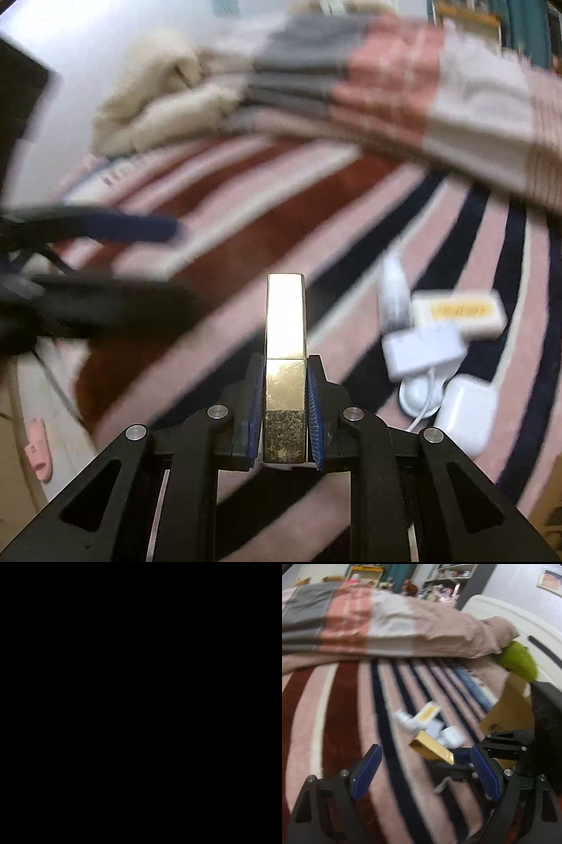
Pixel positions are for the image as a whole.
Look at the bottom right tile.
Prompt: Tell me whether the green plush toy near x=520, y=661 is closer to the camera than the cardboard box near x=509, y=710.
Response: No.

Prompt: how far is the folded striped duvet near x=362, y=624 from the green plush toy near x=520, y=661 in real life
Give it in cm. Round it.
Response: 80 cm.

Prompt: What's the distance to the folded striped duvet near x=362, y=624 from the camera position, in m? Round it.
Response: 0.34 m.

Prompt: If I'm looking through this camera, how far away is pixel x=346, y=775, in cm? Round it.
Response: 7 cm.

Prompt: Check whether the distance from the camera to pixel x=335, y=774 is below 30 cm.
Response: Yes.

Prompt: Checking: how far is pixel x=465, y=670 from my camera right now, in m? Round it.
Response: 0.61 m.

